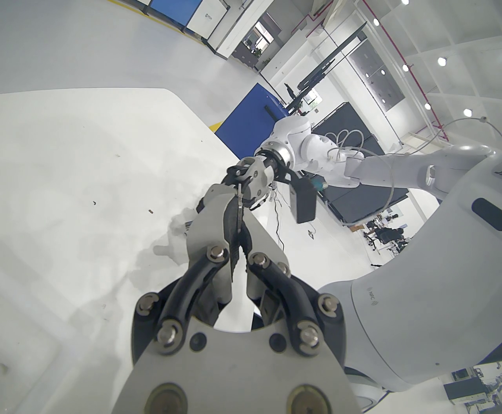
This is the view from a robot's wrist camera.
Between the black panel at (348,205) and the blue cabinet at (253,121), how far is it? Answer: ~383.1cm
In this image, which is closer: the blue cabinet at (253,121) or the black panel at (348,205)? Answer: the blue cabinet
